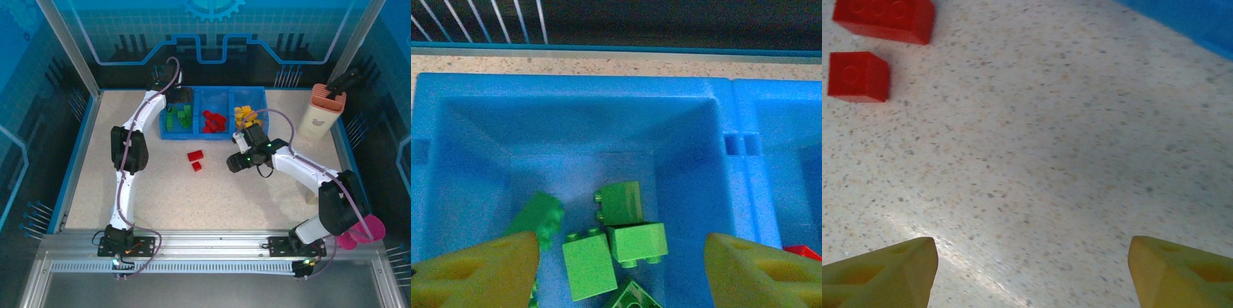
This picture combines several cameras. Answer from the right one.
- What's the left-right and up-down distance between where the gripper is pointing and the small brick near (858,76) (cm)?
- left 12.1 centimeters; up 4.5 centimeters
- Identify whether the longer brick near (886,18) is left or right of the gripper in the image.
- left
- Does pointing the jaws straight at the longer brick near (886,18) require an upward or a downward shift in the gripper camera image?
- up
- What is the projected distance from the fingertips to the longer brick near (886,18) along the approach direction (cm)?
- 13.0 centimeters
